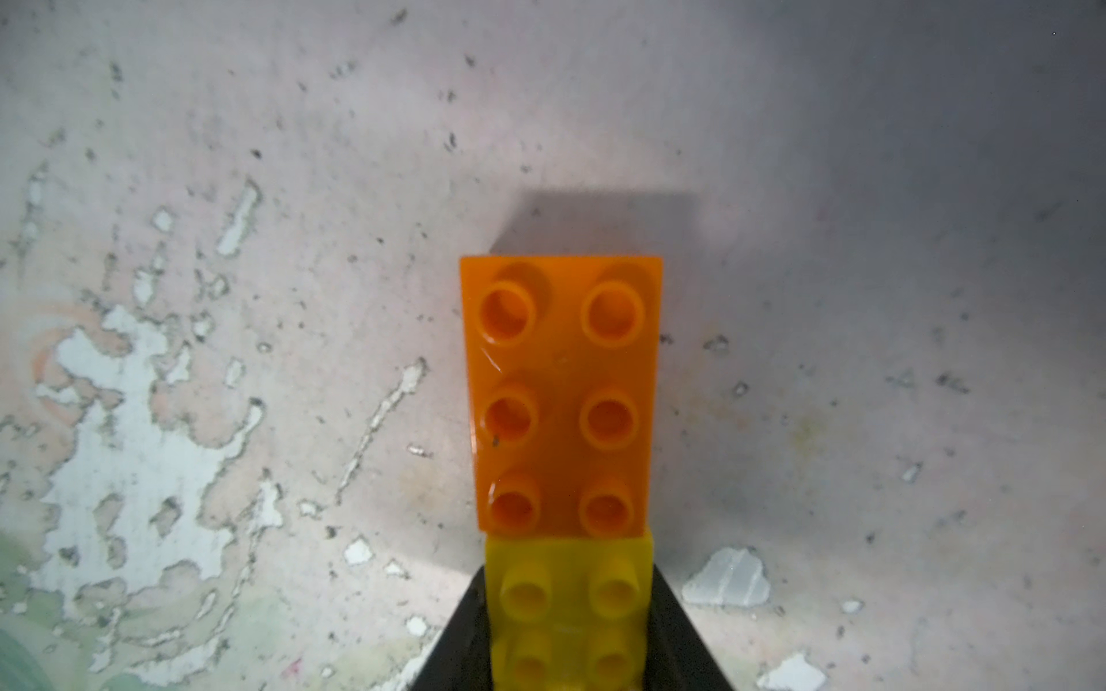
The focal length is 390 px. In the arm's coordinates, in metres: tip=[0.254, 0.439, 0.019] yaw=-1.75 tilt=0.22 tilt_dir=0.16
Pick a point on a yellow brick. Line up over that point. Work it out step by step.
Yellow brick: pixel (567, 598)
Where the gripper would land: (561, 578)
Error right in the image ≈ 0.002 m
Error up in the image ≈ 0.013 m (measured parallel to the ground, though from here the point appears below the landing spot)
Image right, in the arm's axes = (cos(yaw), sin(yaw)) = (cos(-1.75), sin(-1.75)) = (-0.178, -0.984)
Image up, in the arm's axes = (-sin(yaw), cos(yaw)) = (0.984, -0.178)
Move = error right · image right + error up · image up = 0.002 · (-0.178, -0.984) + 0.013 · (0.984, -0.178) = (0.012, -0.004) m
New position = tip + move = (0.254, 0.439) + (0.012, -0.004) = (0.266, 0.435) m
Length of the move = √(0.012² + (-0.004)²) = 0.013 m
Already lined up (within 0.02 m)? 0.013 < 0.02, so yes
